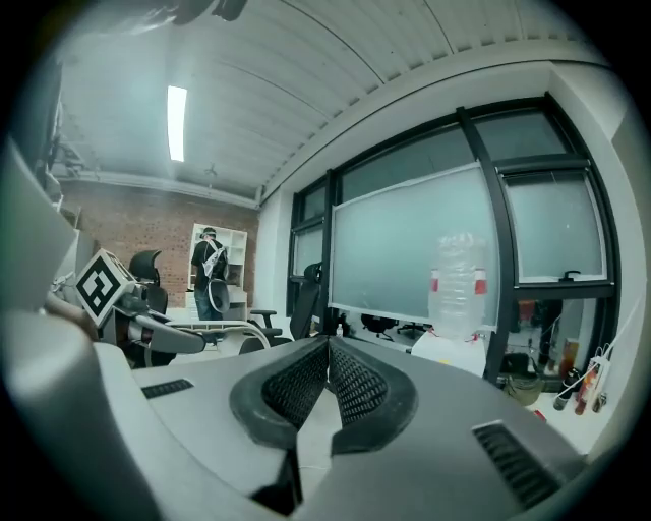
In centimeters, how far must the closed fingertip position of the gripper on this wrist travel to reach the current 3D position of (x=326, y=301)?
177.5

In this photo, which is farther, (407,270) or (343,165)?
(343,165)

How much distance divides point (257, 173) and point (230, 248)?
1.50m

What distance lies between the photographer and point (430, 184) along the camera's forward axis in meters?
1.09

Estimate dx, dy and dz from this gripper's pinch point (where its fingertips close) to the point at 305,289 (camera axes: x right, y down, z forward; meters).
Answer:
(-0.202, 0.187, 1.197)

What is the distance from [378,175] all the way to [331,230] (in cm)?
85.9

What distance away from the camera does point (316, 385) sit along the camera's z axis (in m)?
0.09

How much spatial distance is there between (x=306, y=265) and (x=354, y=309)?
3.358 feet

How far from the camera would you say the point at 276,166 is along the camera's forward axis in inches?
89.57

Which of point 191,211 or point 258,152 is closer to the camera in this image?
point 258,152

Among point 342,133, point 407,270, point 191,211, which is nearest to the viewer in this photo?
point 407,270

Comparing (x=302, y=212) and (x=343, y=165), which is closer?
(x=343, y=165)

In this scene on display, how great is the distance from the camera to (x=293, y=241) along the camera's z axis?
8.387 feet

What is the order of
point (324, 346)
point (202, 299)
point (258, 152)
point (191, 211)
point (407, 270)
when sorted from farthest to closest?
point (191, 211)
point (258, 152)
point (202, 299)
point (407, 270)
point (324, 346)

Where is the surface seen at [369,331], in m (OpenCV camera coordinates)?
(0.463, 0.809, 1.668)

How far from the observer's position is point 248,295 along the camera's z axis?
2.98m

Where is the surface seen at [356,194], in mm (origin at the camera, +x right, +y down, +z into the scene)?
(321, -807, 1750)

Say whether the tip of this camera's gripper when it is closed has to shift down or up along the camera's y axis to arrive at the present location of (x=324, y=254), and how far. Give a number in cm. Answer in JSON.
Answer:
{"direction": "up", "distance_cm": 13.7}

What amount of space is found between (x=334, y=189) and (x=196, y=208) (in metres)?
2.67

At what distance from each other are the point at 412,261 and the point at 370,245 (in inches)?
17.71

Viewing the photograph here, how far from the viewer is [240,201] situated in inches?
107.44

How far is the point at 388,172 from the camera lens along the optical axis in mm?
1444

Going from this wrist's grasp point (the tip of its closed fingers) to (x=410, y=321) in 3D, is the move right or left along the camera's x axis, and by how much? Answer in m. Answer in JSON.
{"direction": "right", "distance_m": 0.683}

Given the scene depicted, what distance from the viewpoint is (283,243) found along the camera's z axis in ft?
8.19

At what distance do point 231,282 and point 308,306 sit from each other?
7.887 feet

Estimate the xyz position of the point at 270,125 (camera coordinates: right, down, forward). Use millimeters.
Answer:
(-734, -1672, 1449)

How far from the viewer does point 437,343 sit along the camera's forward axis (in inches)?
21.01
